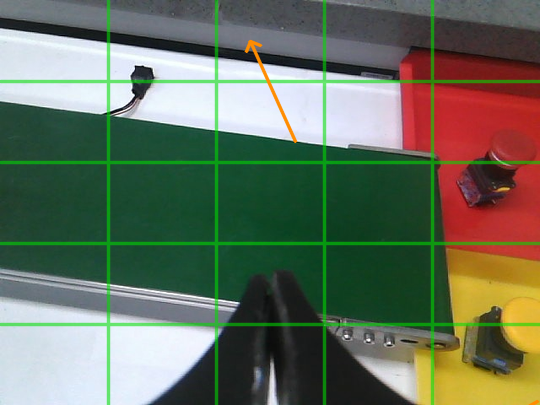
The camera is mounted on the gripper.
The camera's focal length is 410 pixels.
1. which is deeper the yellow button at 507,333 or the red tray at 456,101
red tray
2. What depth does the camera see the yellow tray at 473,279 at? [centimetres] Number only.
35.9
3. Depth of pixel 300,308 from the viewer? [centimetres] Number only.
9.3
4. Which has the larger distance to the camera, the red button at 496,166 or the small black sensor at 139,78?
small black sensor
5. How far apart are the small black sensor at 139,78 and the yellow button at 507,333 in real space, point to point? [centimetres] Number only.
42.4
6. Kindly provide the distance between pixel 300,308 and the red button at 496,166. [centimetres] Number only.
32.6
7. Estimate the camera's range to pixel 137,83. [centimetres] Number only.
46.4
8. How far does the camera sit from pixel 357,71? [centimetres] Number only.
50.6
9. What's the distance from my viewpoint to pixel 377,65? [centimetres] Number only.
49.5
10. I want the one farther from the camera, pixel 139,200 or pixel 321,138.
pixel 321,138
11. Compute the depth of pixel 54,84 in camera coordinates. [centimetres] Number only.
47.3
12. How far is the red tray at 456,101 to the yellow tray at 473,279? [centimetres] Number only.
22.1
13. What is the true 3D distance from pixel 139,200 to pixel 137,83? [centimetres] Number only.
19.9
